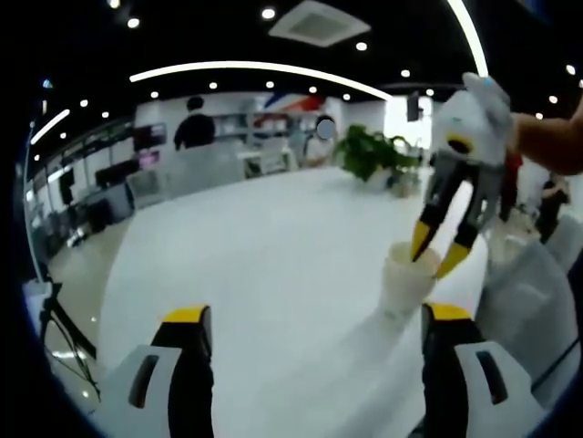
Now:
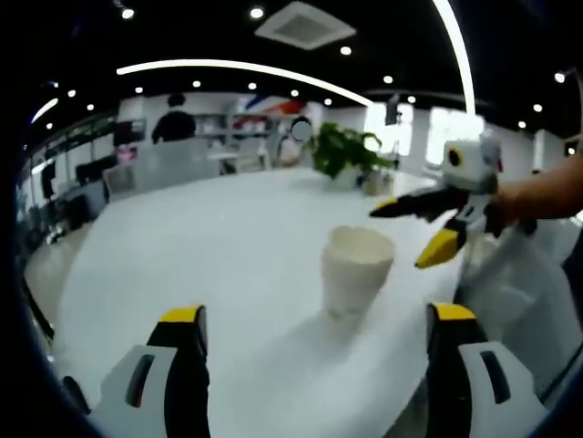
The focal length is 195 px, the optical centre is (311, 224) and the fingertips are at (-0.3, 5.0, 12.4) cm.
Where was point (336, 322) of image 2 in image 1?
[391, 322]
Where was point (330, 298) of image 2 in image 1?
[386, 300]
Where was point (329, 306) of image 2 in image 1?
[385, 308]
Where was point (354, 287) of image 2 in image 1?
[408, 291]
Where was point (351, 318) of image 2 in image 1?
[402, 319]
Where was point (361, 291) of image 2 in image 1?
[413, 294]
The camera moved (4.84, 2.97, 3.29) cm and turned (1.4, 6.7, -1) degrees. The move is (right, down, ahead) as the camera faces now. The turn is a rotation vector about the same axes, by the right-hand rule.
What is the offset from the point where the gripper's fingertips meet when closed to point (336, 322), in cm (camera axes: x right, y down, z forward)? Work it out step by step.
Same point in image 1: (391, 322)
Lens distortion: too large to triangulate
Depth by eye ≈ 21.9 cm
Right of the camera ≈ 3.1 cm
Down from the camera ≈ 12.1 cm
From the fingertips = (right, down, depth) - fingertips = (3.1, 12.1, 21.9) - (-0.3, 5.0, 12.4) = (3.4, 7.1, 9.5) cm
Would the fingertips close on that exact spot? no
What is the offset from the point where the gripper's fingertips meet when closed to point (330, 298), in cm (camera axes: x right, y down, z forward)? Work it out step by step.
Same point in image 1: (386, 300)
Lens distortion: too large to triangulate
Depth by eye ≈ 19.2 cm
Right of the camera ≈ 2.0 cm
Down from the camera ≈ 7.7 cm
From the fingertips = (right, down, depth) - fingertips = (2.0, 7.7, 19.2) - (-0.3, 5.0, 12.4) = (2.3, 2.7, 6.8) cm
Would the fingertips close on that exact spot? no
